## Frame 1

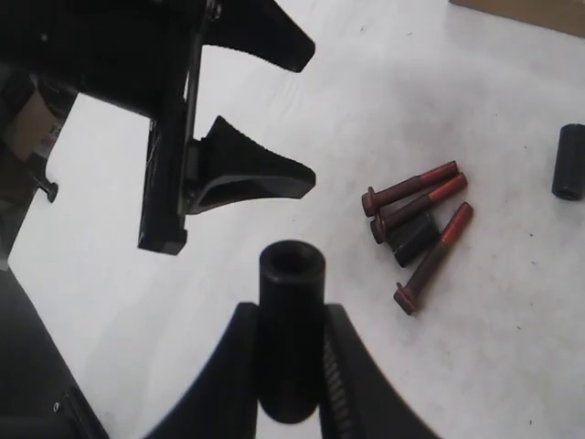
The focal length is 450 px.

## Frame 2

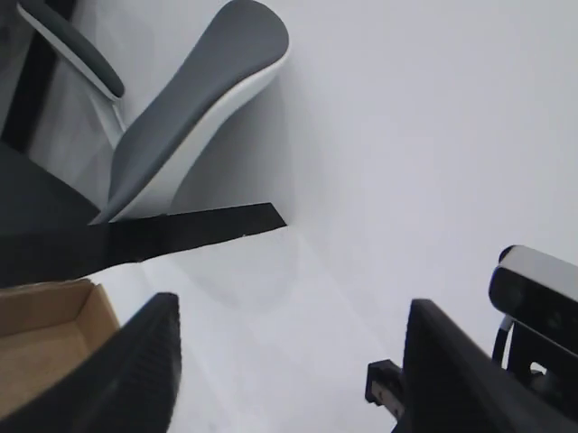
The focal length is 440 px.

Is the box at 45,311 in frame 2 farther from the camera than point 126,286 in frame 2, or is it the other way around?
Point 126,286 in frame 2 is farther.
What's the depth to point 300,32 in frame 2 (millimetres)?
About 643 mm.
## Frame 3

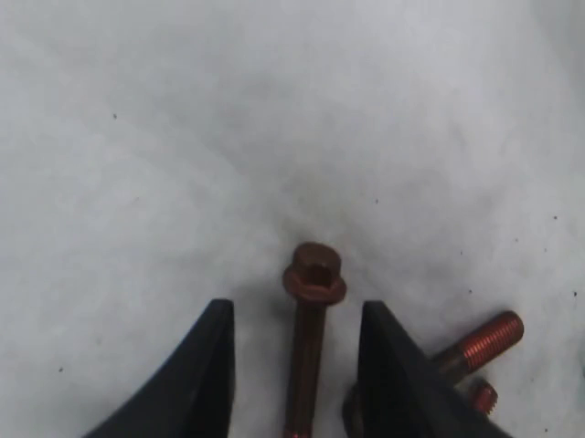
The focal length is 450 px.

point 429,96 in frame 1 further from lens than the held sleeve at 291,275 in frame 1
Yes
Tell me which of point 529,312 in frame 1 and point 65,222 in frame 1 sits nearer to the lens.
Point 529,312 in frame 1 is in front.
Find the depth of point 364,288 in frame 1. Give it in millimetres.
Depth: 323 mm.
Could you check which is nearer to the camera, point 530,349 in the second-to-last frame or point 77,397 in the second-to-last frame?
Point 77,397 in the second-to-last frame is nearer.
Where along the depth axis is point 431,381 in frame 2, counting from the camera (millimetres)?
It's roughly 121 mm from the lens.
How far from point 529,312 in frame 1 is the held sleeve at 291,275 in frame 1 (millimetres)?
Best guess: 219 mm.
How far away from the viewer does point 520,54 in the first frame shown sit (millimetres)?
Close to 313 mm.
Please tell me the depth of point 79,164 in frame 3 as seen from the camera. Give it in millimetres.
Roughly 134 mm from the viewpoint.
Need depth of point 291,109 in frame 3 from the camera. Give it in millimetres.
It's about 153 mm away.
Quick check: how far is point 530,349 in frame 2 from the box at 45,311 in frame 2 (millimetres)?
Somewhere around 373 mm.
